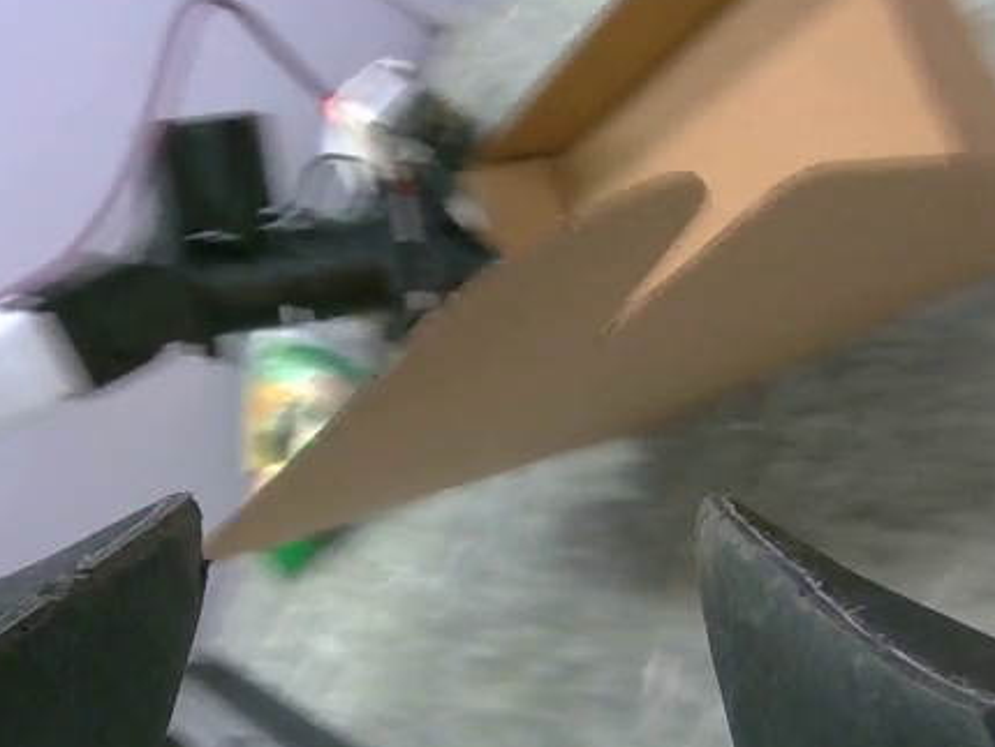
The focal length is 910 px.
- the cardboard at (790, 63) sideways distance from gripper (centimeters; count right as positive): 14
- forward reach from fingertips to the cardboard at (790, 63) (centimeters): 31
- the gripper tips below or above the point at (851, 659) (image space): above
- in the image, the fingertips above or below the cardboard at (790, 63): below
